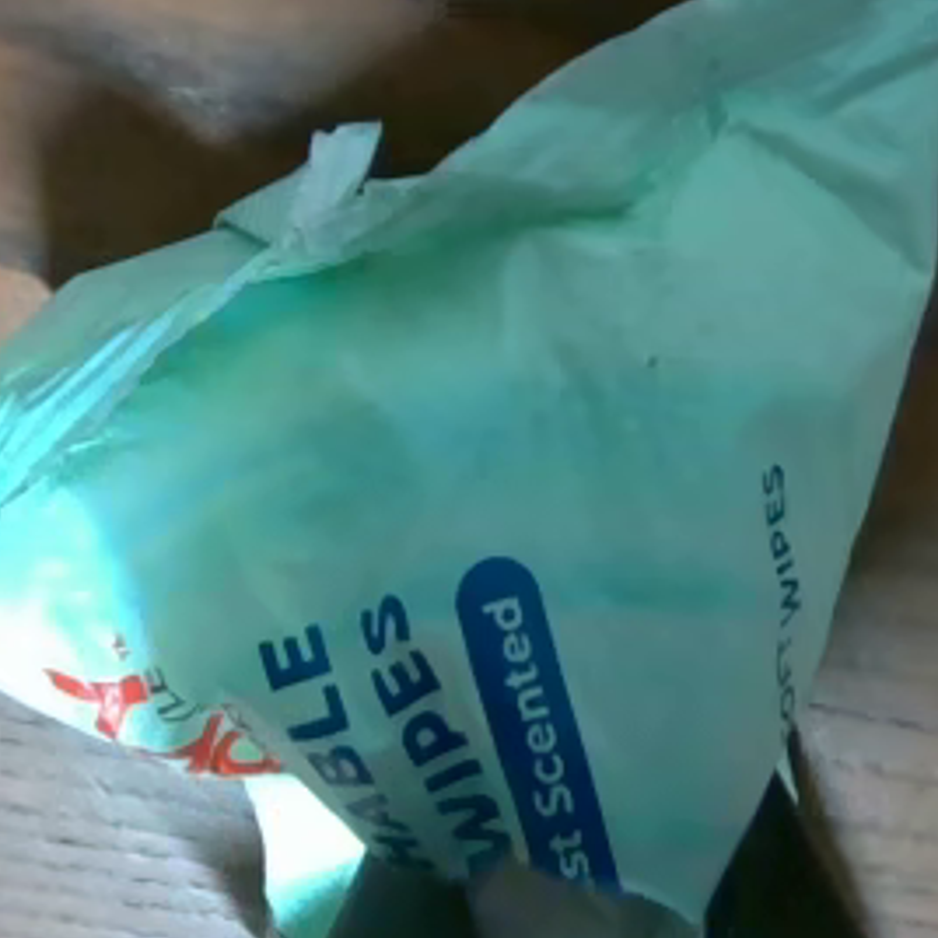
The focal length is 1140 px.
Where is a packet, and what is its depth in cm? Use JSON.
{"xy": [369, 512], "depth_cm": 6.8}
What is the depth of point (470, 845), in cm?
6.8
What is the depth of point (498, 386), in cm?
6.8
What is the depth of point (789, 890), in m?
0.068
